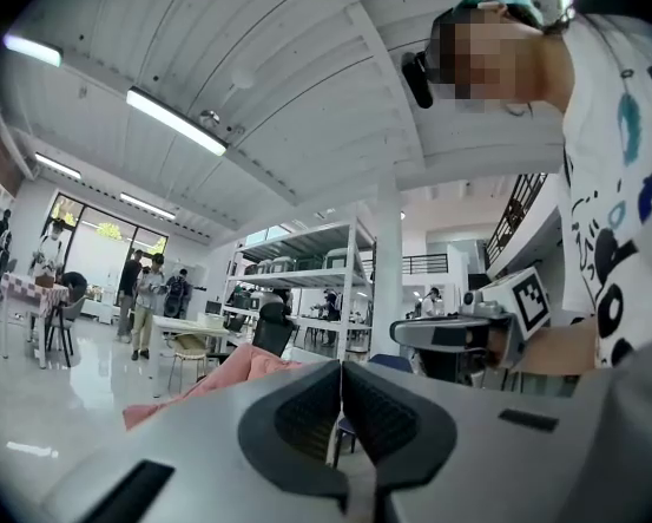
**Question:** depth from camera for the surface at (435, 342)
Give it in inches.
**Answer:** around 6.0 inches

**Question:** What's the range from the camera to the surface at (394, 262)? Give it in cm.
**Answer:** around 158.7 centimeters

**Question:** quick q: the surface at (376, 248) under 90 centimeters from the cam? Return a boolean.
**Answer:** false

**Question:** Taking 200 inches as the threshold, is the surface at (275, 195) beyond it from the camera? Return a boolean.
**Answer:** false

